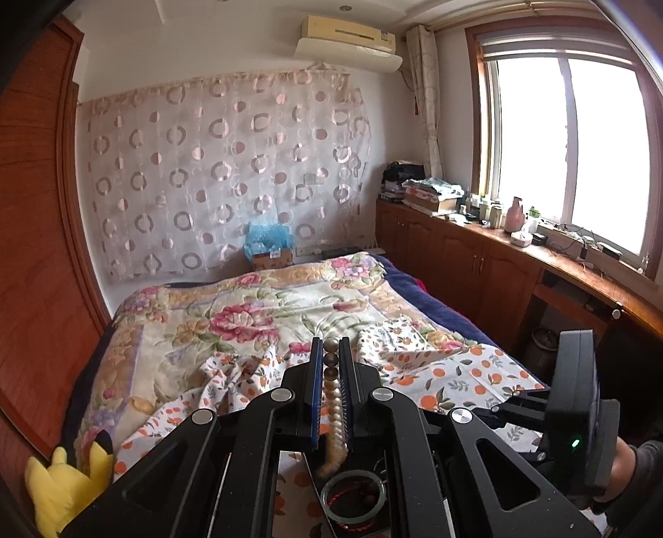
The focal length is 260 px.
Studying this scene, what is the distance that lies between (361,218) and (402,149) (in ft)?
2.513

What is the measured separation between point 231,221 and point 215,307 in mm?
946

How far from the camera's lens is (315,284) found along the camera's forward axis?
49.57 inches

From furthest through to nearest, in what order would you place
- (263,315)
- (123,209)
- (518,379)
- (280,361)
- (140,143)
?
1. (123,209)
2. (140,143)
3. (263,315)
4. (280,361)
5. (518,379)

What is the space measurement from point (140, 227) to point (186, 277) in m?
0.551

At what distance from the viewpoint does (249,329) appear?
3.029 feet

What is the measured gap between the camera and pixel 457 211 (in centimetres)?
167.9

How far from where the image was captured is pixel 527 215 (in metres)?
1.231

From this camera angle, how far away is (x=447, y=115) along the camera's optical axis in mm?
1689

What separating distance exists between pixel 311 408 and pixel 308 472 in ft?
0.827

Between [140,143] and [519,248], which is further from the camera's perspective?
[140,143]

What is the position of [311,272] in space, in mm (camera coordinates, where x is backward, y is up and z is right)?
(-1329, -16, -102)

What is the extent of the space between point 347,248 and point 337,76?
4.894ft

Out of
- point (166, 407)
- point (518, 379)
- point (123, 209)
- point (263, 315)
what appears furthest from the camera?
point (123, 209)

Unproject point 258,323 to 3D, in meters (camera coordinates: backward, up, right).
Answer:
(-0.969, -0.213, -0.291)

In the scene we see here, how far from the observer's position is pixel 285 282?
1.257m

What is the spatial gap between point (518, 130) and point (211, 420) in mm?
2146

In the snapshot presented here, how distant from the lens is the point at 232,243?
6.147 ft

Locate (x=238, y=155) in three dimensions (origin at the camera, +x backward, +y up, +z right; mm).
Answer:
(-1638, 832, -668)

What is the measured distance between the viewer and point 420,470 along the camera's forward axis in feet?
0.140

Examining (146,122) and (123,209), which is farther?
(123,209)

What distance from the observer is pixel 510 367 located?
0.366 meters

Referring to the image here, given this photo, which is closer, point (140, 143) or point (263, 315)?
point (263, 315)
